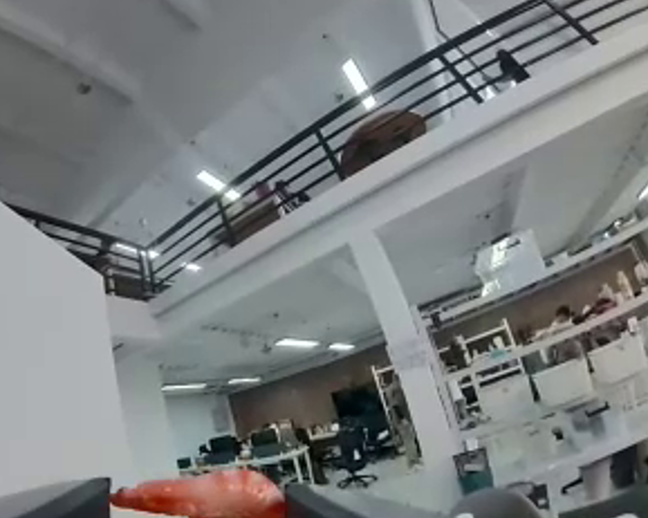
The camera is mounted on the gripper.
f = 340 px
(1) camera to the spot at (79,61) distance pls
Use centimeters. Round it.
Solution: 313 centimeters
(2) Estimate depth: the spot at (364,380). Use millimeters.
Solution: 7177 millimeters
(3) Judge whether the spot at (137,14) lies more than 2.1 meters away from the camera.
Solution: yes
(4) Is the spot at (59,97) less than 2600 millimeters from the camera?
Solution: no
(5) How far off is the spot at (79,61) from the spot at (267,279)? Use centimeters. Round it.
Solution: 345 centimeters
